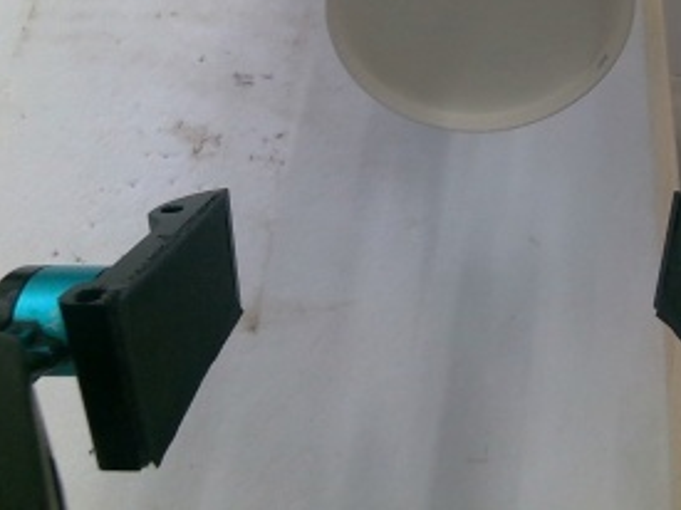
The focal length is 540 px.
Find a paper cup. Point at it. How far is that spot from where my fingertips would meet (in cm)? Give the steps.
Where the fingertips would meet: at (444, 248), depth ≈ 11.4 cm
Paper cup: at (481, 3), depth ≈ 9.8 cm
Forward = object depth - fingertip depth = 9.8 - 11.4 = -1.6 cm
Right of the fingertips ≈ 0.5 cm
Down from the fingertips ≈ -4.6 cm
Distance = √(forward² + right² + down²) = √((-1.6)² + 0.5² + (-4.6)²) = 4.9 cm
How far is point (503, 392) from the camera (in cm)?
17.7
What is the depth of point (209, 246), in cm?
9.5
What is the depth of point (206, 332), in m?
0.092
